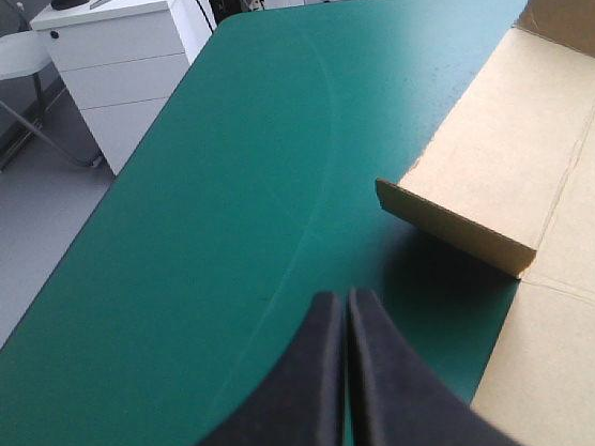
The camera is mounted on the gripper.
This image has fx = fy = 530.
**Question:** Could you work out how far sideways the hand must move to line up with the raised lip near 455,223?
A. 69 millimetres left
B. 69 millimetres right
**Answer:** B

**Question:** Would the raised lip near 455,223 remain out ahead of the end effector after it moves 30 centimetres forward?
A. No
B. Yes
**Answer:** A

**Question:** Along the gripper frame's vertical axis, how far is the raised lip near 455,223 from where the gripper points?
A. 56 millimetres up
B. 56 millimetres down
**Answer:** B

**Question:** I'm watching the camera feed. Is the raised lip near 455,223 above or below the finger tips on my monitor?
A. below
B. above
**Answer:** B

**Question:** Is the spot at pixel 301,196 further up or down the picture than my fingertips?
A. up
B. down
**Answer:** A

